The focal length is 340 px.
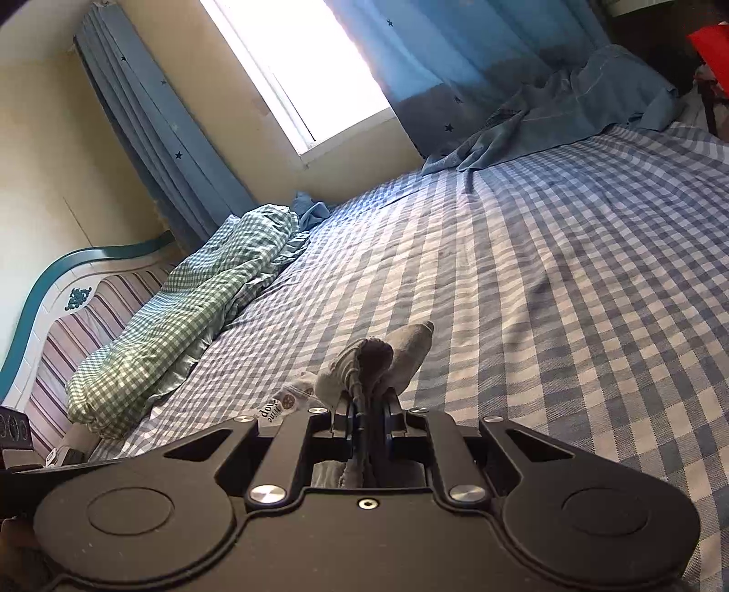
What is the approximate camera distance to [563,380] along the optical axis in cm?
24.8

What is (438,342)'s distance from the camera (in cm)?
38.3

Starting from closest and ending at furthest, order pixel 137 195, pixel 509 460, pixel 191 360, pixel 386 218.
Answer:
pixel 509 460 → pixel 191 360 → pixel 386 218 → pixel 137 195

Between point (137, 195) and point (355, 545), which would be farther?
point (137, 195)

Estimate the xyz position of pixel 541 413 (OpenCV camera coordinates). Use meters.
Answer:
(0.137, 0.079, 0.237)

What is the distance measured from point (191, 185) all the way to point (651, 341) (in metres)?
1.726

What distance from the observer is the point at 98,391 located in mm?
596

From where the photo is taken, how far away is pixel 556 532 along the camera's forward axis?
0.041 m

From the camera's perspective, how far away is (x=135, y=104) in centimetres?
114.8

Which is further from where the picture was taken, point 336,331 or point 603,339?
point 336,331

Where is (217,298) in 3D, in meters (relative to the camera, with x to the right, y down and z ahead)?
(-0.403, -0.039, 0.848)

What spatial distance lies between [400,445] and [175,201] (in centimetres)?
176.9

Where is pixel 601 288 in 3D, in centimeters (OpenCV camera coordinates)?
(24.9, -2.7, 30.2)

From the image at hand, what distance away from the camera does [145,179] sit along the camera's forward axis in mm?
1396

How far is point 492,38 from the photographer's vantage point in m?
0.906

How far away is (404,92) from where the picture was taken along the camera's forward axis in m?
1.118

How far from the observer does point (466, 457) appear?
7.0 centimetres

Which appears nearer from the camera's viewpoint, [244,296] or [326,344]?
[326,344]

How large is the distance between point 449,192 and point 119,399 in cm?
97.2

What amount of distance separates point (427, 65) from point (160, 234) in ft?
5.195

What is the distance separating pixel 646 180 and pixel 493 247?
1.059 feet

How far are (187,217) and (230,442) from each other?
1.731m

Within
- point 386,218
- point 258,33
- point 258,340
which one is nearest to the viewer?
point 258,340
